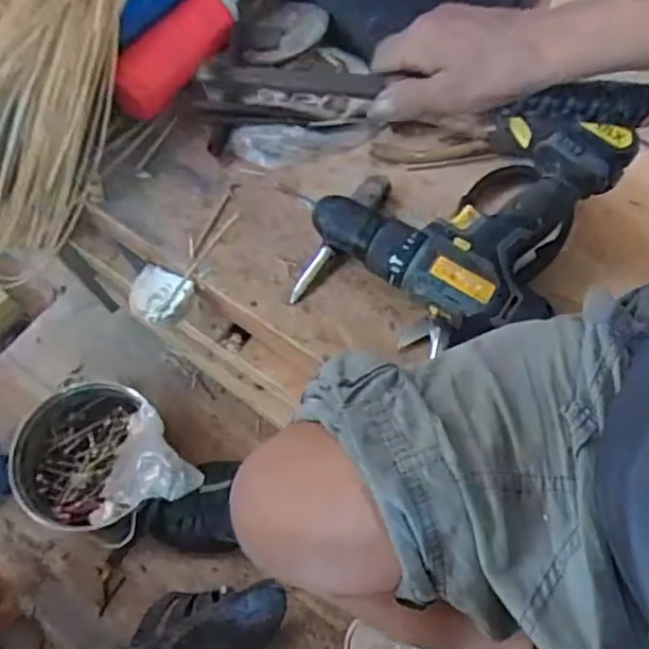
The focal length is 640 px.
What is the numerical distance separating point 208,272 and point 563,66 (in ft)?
1.107

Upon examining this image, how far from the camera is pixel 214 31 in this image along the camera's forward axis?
0.642m

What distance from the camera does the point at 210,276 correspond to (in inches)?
22.76

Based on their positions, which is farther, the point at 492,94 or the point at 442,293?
the point at 442,293

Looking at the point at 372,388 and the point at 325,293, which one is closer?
the point at 372,388

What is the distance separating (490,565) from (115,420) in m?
0.582

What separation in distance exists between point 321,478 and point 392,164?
1.087 feet

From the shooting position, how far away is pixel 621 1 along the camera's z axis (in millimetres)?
347

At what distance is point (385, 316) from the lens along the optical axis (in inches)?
21.80

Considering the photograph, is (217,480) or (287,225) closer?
(287,225)

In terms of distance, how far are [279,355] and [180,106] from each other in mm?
249

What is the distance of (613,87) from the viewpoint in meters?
0.402

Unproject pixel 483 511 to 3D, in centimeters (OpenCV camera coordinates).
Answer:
(9.4, 11.1, 37.0)

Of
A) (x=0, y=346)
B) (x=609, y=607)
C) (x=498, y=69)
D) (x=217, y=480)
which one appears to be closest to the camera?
(x=609, y=607)

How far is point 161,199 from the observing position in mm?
608

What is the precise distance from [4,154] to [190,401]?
1.217ft

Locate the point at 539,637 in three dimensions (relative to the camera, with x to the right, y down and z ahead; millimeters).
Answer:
(123, 180, 353)

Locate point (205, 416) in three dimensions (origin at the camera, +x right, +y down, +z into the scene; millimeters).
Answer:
(-150, 118, 832)

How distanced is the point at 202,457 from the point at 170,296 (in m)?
0.303

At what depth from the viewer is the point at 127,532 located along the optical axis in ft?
2.449

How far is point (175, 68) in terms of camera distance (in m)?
0.628

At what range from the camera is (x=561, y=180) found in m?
0.516

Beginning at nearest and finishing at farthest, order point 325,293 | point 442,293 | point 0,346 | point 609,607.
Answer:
point 609,607 < point 442,293 < point 325,293 < point 0,346
